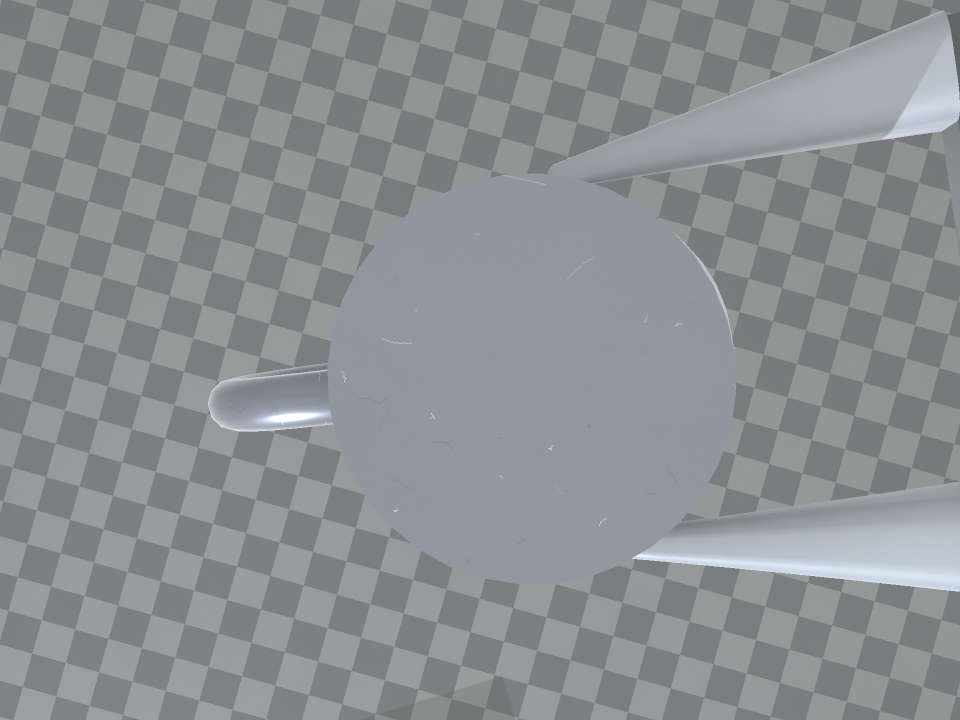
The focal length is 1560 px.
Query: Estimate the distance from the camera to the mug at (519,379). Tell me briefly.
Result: Maybe 253 mm.
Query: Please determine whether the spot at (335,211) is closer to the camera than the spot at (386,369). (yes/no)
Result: No.
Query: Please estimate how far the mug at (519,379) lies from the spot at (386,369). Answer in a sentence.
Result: The distance is about 22 mm.
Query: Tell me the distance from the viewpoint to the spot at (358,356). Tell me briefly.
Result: Somewhere near 257 mm.
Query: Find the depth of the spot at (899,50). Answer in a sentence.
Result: That's 275 mm.
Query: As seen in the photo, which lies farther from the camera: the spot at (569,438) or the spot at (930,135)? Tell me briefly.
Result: The spot at (930,135), by depth.
